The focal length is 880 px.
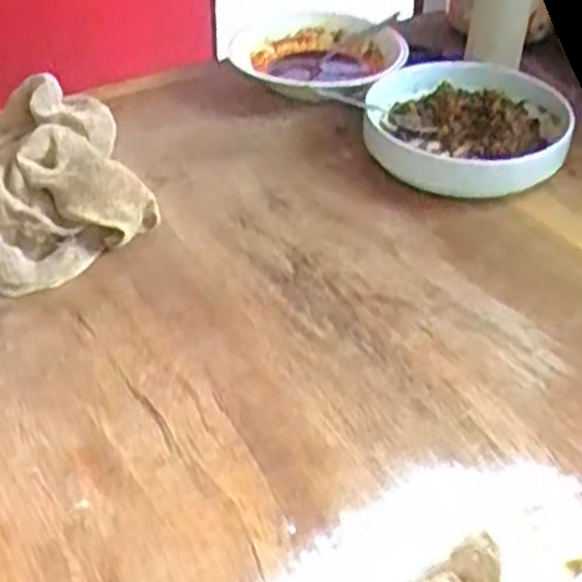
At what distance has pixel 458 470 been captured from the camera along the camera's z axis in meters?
0.585

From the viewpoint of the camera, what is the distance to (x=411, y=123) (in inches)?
35.29

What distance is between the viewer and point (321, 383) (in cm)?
65.3

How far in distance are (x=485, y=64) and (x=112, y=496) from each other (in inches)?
23.23

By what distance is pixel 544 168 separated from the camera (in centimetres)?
81.5

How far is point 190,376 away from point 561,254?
339 millimetres

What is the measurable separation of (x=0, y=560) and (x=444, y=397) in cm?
31.9

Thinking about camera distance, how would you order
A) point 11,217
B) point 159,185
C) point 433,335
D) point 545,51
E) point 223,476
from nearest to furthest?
point 223,476, point 433,335, point 11,217, point 159,185, point 545,51

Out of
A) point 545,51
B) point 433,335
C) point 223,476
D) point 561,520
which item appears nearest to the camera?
point 561,520

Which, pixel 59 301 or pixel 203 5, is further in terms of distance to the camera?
pixel 203 5

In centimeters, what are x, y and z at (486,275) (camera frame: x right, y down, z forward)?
(16.6, -1.3, 74.8)

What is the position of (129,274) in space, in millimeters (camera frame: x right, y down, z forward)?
(-137, -14, 759)

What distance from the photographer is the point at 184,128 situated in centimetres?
94.0

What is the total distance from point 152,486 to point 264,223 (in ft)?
0.961

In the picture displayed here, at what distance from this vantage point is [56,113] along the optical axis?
84.3 cm

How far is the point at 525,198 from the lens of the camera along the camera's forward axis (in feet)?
2.696

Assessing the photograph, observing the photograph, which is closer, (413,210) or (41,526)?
(41,526)

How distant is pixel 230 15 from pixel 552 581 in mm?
2055

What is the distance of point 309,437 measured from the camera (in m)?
0.615

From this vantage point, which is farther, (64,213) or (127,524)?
(64,213)

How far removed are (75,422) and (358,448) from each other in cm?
20.5

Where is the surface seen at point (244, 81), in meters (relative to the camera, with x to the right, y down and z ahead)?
(-0.051, -0.231, 0.982)

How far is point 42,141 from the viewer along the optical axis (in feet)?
2.685
